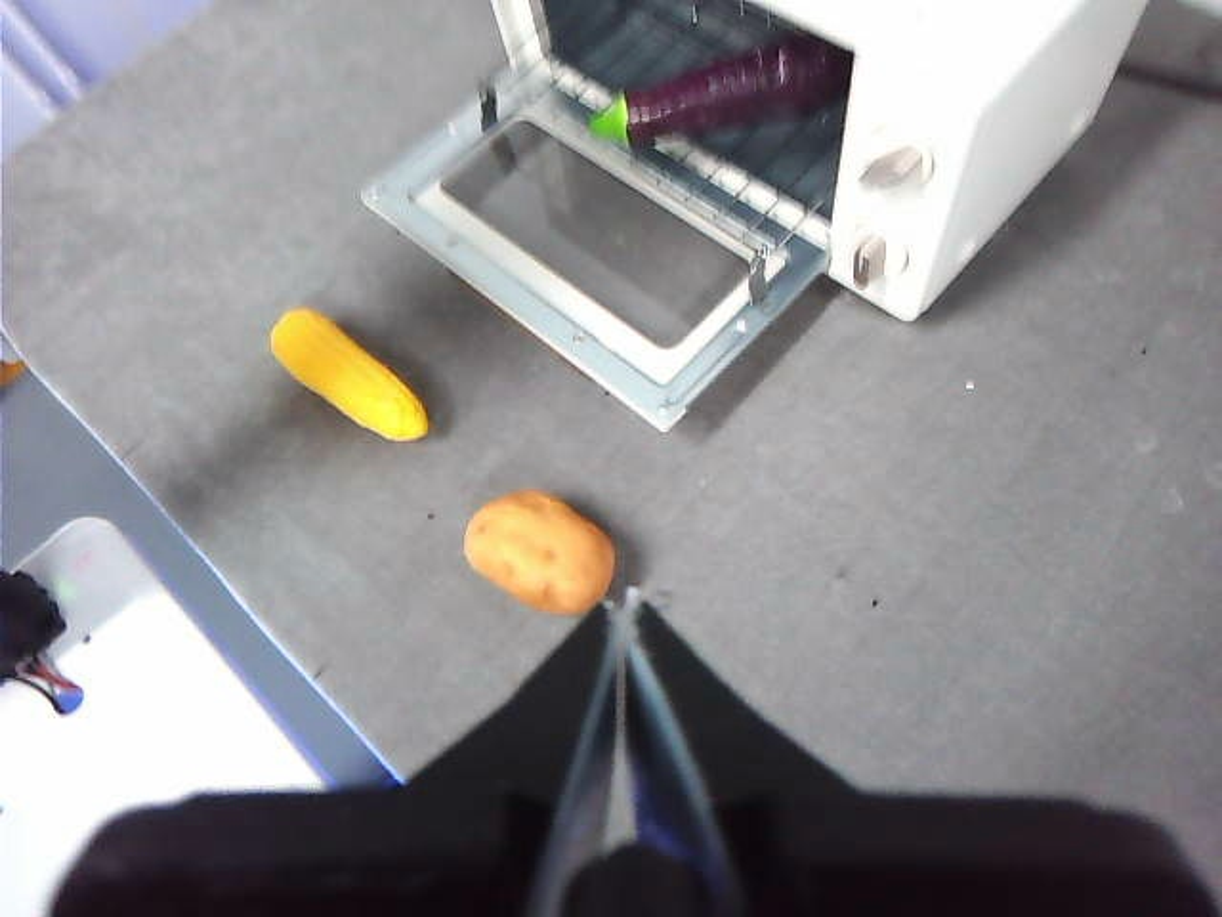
Operator: distance from camera to the yellow corn cob?
Robot: around 56.0cm
Operator: depth check: the table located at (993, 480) vs the oven, which is farther
Robot: the table
Operator: Does the yellow corn cob measure wider than 2.5cm across? Write 1 for yes and 0 for no.
Robot: 1
Operator: How far is the eggplant from where the picture was taken?
Robot: around 52.5cm
Operator: What's the straight distance from the yellow corn cob located at (348, 373) over to the table?
Robot: around 41.0cm
